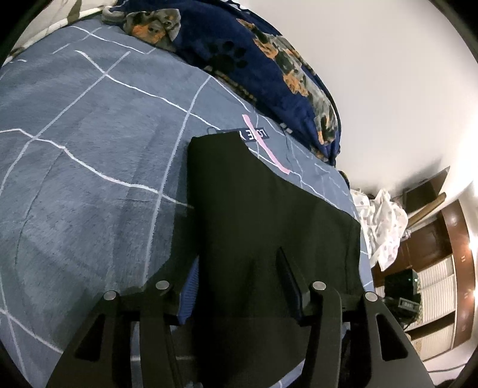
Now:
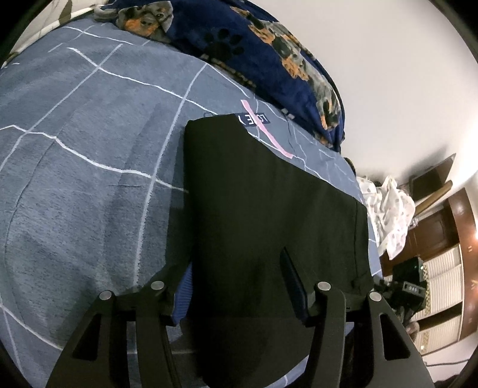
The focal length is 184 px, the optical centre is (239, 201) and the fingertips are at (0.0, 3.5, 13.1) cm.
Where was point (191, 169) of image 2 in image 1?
[195, 185]
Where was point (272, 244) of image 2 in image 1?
[270, 254]
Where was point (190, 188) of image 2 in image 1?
[195, 203]
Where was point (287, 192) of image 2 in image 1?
[285, 210]
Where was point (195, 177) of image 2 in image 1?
[199, 192]
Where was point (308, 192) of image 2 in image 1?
[304, 209]
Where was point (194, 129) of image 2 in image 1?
[198, 146]
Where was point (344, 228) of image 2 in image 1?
[338, 243]
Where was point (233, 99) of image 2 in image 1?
[235, 113]
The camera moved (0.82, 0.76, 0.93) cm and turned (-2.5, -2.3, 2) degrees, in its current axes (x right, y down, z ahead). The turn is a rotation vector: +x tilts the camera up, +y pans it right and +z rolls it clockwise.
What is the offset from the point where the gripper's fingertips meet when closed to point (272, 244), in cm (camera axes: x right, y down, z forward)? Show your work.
In image 1: (270, 254)
Lens distortion: small
With the camera's turn undone = (270, 254) rotated by (2.5, 2.3, -2) degrees = (279, 245)
Disparity in x = 279 − 272 = 7 px, too small to triangulate
Depth ≈ 14.5 cm
Right of the camera = (x − centre x) × depth / focal length = (272 − 239) × 14.5 / 184 = 2.6 cm
Down from the camera = (y − centre y) × depth / focal length = (244 − 201) × 14.5 / 184 = 3.4 cm
From the fingertips = (right, down, depth) − fingertips = (2.6, 3.4, 14.5) − (0.0, 3.5, 13.1) = (2.6, -0.1, 1.4) cm
Between the fingers? maybe
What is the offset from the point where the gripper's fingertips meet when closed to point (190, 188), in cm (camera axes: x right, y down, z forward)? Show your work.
In image 1: (195, 203)
Lens distortion: small
With the camera's turn undone = (195, 203) rotated by (2.5, 2.3, -2) degrees = (203, 196)
Disparity in x = 203 − 190 = 13 px
Pixels from centre = 203 − 239 = -36 px
Depth = (focal length × move right − pixels from centre × move ahead) / disparity = (184 × 0.82 − (-36) × 0.93) / 13 = (150.88 − (-33.48)) / 13 = 184.36 / 13 = 14.2 cm
Right of the camera ≈ -3.9 cm
Down from the camera ≈ -1.1 cm
From the fingertips = (right, down, depth) − fingertips = (-3.9, -1.1, 14.2) − (0.0, 3.5, 13.1) = (-3.9, -4.6, 1.1) cm
Between the fingers? no
